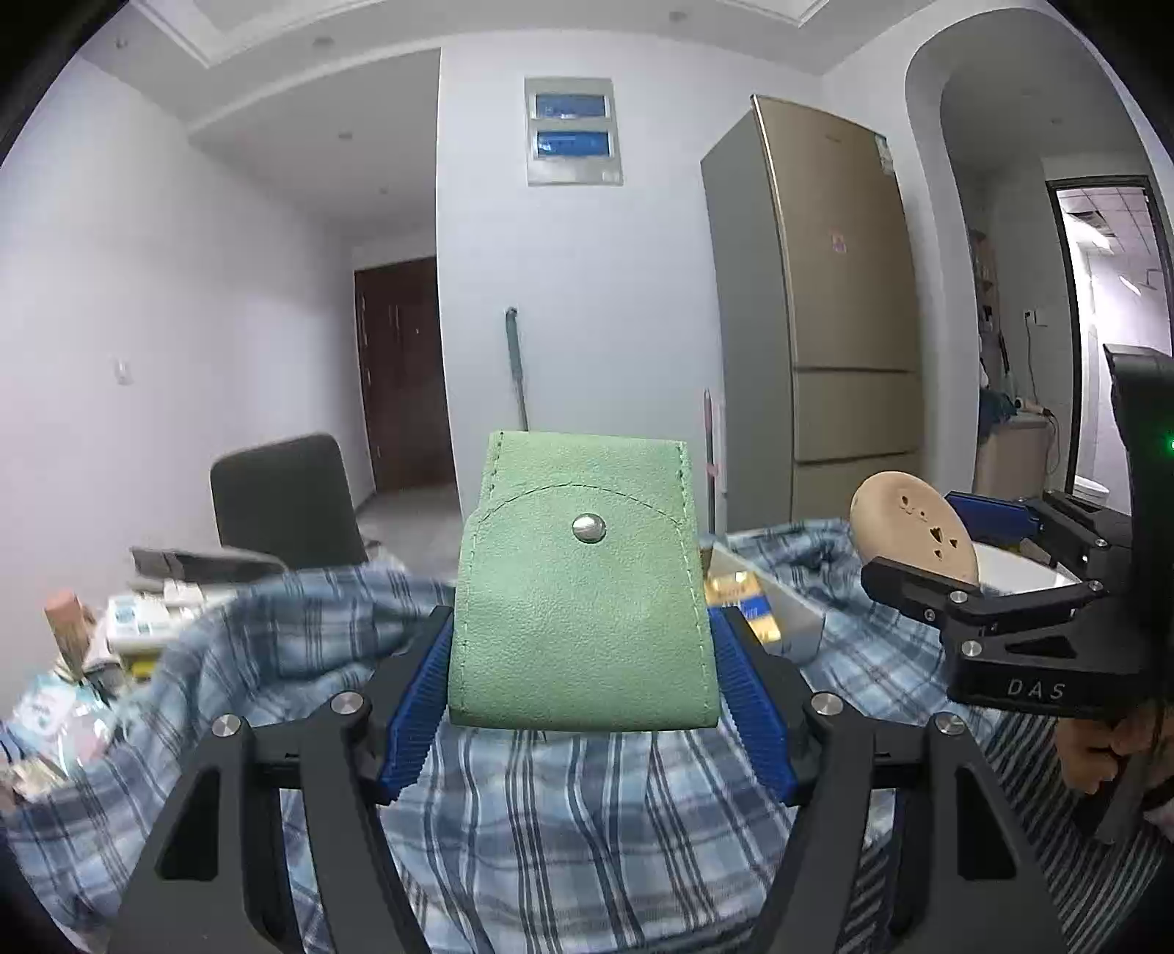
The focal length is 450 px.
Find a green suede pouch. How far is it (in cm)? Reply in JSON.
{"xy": [572, 634], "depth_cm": 11.3}
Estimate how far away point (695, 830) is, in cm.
19.5
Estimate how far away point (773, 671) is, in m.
0.088
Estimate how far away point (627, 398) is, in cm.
149.4
